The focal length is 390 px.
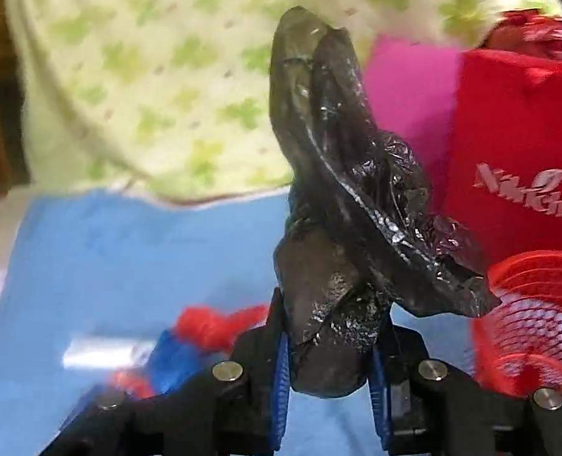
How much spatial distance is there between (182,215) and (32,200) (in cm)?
35.1

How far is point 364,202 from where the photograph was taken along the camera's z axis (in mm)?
93

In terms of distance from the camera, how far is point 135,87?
3.082 feet

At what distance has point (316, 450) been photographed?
1.061 ft

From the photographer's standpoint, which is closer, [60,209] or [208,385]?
[208,385]

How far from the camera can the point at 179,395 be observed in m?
0.075

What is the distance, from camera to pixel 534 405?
0.060 meters

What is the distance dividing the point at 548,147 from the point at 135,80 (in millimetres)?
971

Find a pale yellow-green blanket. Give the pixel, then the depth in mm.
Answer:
(224, 7), 937 mm

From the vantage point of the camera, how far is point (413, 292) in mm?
94

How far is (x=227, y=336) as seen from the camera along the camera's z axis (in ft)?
1.453

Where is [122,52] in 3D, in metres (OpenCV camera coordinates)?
(-0.448, -0.469, 0.915)

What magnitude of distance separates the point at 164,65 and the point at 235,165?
35.6cm

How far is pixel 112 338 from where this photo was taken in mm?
482

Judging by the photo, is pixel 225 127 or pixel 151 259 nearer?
pixel 151 259

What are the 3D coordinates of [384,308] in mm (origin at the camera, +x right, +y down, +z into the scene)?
(27, 22, 99)

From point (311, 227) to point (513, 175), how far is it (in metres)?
0.402

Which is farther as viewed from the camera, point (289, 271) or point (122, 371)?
point (122, 371)

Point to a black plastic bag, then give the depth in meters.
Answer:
(349, 177), 0.095 meters

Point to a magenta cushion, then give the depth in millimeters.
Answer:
[411,95], 590 millimeters
